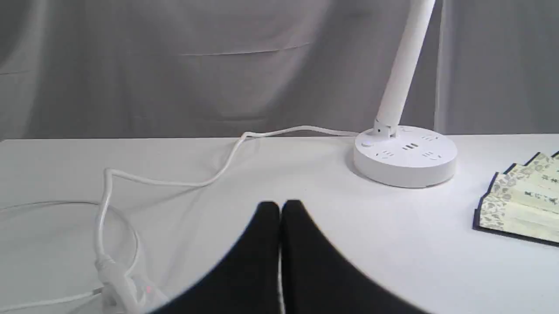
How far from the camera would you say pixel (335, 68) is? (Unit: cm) 141.9 cm
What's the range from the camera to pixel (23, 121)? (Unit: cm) 166.7 cm
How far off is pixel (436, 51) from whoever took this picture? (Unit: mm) 1351 mm
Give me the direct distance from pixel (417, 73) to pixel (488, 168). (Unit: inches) 34.4 in
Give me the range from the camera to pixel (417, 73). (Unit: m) 1.382 m
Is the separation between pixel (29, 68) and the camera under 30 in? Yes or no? no
